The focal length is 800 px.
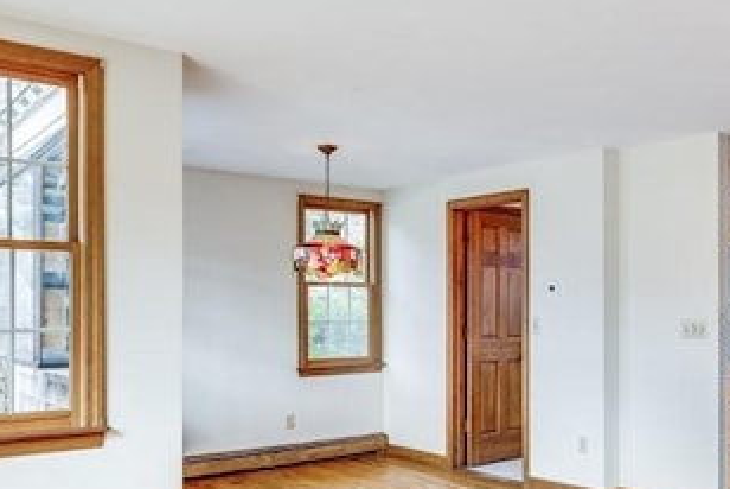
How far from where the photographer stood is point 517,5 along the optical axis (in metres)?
2.83

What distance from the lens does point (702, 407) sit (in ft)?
14.9

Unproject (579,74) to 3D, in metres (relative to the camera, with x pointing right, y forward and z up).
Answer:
(0.98, 3.58, 0.76)

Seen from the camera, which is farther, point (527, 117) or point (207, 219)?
point (207, 219)

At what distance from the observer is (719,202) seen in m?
4.60

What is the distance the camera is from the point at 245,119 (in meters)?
4.61

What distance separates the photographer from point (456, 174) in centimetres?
626

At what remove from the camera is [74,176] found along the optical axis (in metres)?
3.29

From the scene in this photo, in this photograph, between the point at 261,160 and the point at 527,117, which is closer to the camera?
the point at 527,117

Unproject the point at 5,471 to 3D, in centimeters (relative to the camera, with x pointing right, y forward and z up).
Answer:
(-131, 303, -84)

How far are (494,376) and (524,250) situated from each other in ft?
4.34

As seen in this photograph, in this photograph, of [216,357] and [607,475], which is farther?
[216,357]

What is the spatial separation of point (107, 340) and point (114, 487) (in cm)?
59

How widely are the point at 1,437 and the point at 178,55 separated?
1.67m

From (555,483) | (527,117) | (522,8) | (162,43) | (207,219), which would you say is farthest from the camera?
(207,219)

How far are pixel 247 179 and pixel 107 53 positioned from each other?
10.0 ft

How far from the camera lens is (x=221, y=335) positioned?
617 cm

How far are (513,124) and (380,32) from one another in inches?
63.7

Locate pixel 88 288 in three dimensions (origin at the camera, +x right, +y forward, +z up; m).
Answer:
(-1.07, 3.24, -0.18)

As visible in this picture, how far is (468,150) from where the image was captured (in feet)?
17.5

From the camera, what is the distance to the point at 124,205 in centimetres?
333

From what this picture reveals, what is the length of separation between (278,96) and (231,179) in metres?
2.32

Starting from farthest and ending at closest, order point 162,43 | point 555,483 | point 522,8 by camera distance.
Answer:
1. point 555,483
2. point 162,43
3. point 522,8
